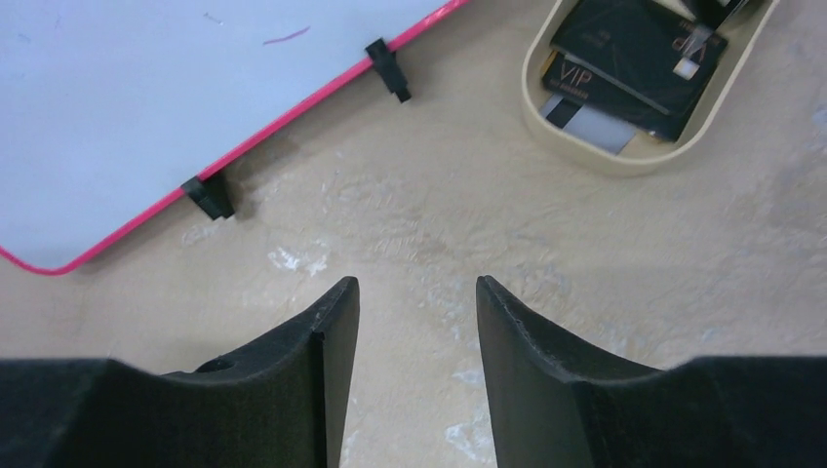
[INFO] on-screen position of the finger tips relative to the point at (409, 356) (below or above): above
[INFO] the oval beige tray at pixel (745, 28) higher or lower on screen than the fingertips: higher
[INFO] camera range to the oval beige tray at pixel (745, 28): 232 mm
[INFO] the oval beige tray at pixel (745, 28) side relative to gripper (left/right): right
